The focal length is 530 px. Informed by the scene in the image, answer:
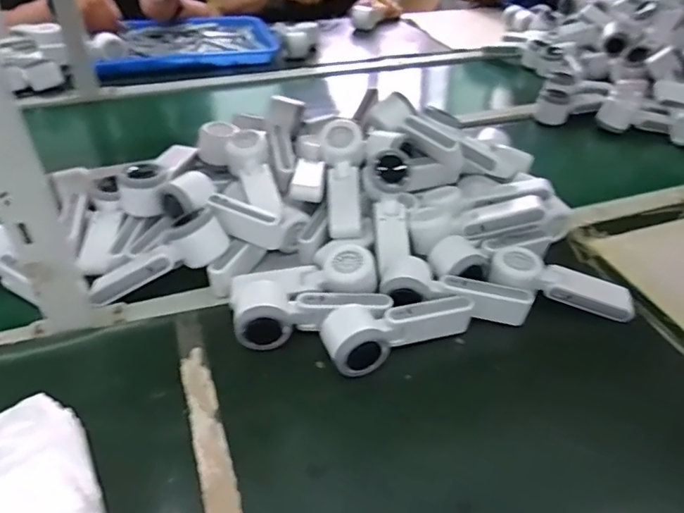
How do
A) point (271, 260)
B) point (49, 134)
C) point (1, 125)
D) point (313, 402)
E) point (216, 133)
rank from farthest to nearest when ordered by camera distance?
point (49, 134)
point (216, 133)
point (271, 260)
point (313, 402)
point (1, 125)

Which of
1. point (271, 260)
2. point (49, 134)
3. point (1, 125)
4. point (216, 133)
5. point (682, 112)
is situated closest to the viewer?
point (1, 125)

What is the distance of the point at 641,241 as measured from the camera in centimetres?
75.2

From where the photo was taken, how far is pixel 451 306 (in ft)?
1.901

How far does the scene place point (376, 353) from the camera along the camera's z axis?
54.3 centimetres

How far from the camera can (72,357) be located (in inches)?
21.11

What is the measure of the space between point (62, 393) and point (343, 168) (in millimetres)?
415

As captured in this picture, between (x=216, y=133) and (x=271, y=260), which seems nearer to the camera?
(x=271, y=260)

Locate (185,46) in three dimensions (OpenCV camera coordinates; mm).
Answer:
(-378, -506, 1291)

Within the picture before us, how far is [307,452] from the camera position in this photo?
47.9cm

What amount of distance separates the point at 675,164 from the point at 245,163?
766mm

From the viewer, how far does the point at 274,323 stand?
56.2 centimetres

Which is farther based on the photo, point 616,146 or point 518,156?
point 616,146

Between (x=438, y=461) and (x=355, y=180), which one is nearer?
(x=438, y=461)

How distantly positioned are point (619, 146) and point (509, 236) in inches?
19.62

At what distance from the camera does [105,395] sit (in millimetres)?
507

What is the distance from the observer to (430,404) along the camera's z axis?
0.532m

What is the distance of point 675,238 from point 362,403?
1.768 ft

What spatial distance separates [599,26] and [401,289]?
996 mm

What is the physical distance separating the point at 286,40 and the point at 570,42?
661 millimetres

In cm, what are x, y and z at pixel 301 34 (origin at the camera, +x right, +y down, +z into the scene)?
(-9.6, -52.7, 127.3)

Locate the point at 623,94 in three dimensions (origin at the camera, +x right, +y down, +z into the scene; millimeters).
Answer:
(537, -309, 1018)

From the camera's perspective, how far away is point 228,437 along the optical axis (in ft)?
1.628
